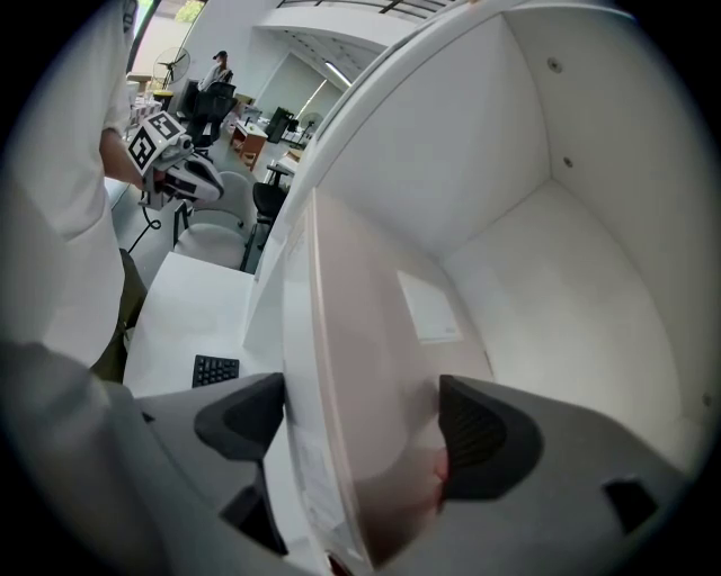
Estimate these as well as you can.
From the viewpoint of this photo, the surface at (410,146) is 13cm away.
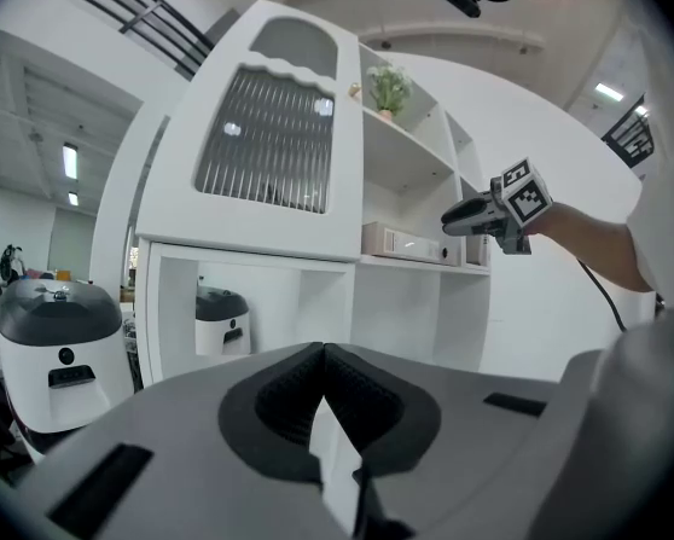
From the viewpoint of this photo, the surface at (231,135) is 18cm away.
